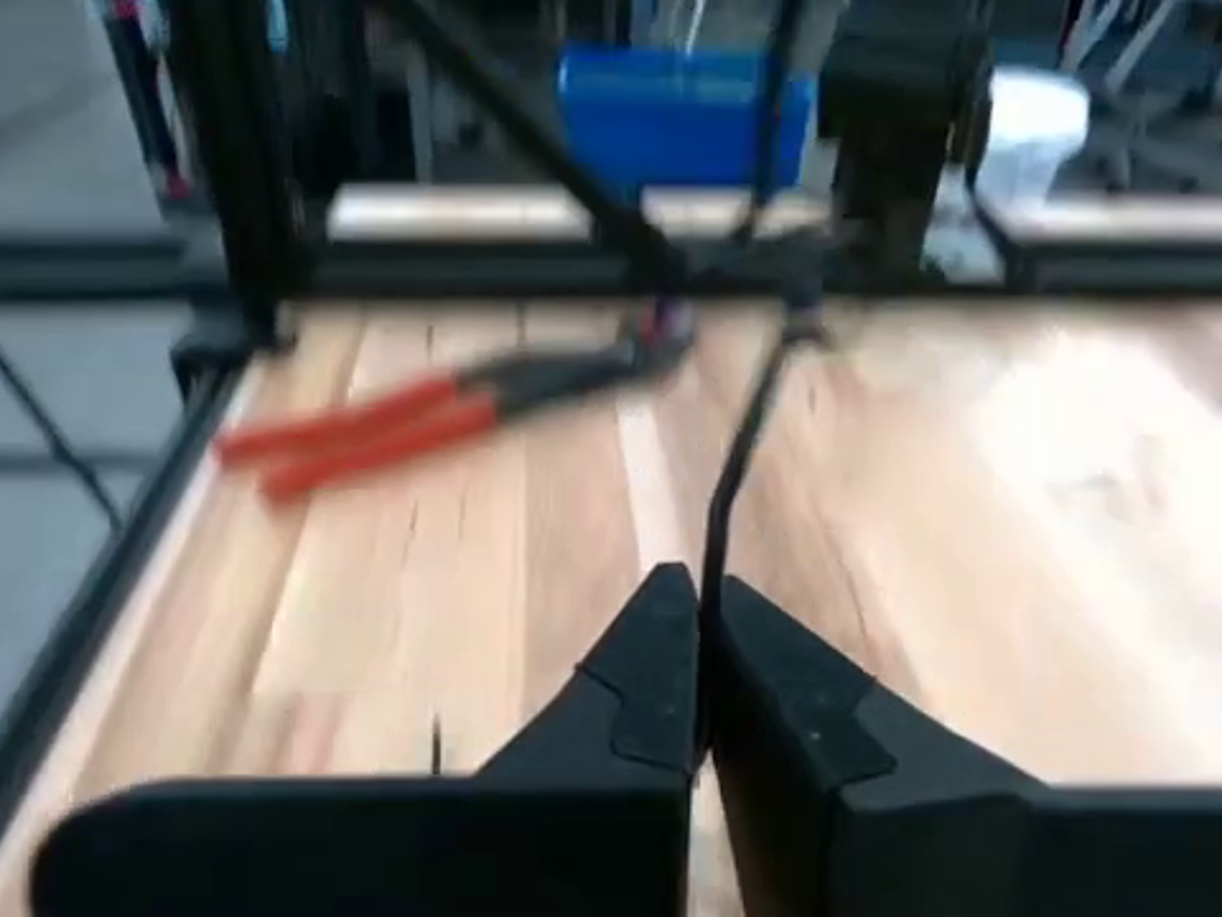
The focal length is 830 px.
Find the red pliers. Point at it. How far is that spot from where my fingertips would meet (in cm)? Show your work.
Where the fingertips would meet: pixel (702, 604), depth: about 10.9 cm
Red pliers: pixel (446, 408), depth: about 38.4 cm
Ahead = object depth - fingertip depth = 38.4 - 10.9 = 27.5 cm
Right of the fingertips: about -9.2 cm
Down from the fingertips: about -4.4 cm
Distance = sqrt(ahead^2 + right^2 + down^2) = sqrt(27.5^2 + (-9.2)^2 + (-4.4)^2) = 29.3 cm
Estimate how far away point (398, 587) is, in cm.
29.9
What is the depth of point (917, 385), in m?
0.427
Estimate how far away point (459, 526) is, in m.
0.327
